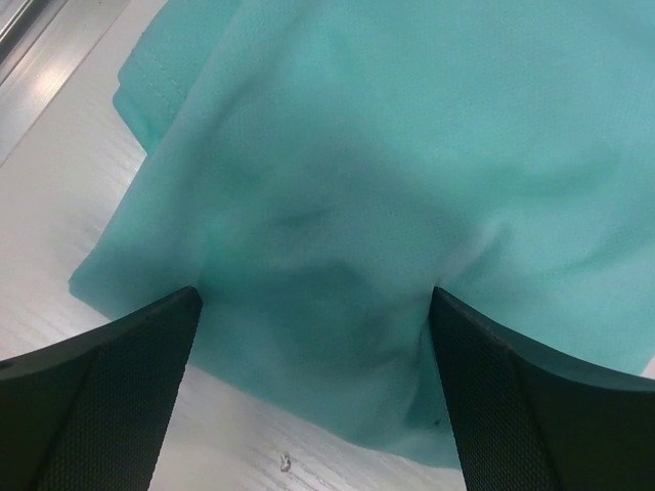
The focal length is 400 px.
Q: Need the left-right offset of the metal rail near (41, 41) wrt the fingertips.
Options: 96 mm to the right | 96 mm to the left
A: 96 mm to the left
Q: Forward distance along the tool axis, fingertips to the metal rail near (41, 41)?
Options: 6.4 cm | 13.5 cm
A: 6.4 cm
